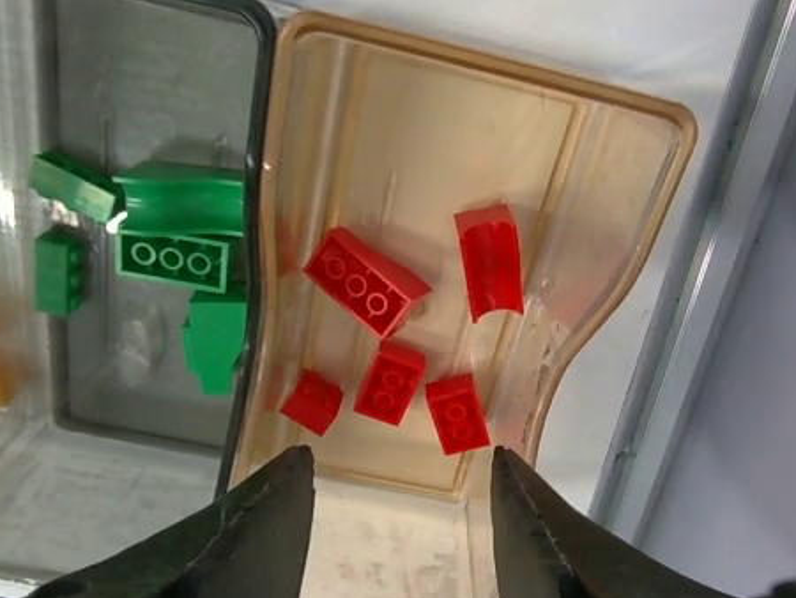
Placing a thin print of this photo face down on a lightbox and looking down through the paper, which side would the green brick at (66,181) appear on: right or left? right
Wedging a spacer between the small red lego at (451,397) and the green brick at (66,181), should it be placed just left or right of the small red lego at (451,397) in the image? left
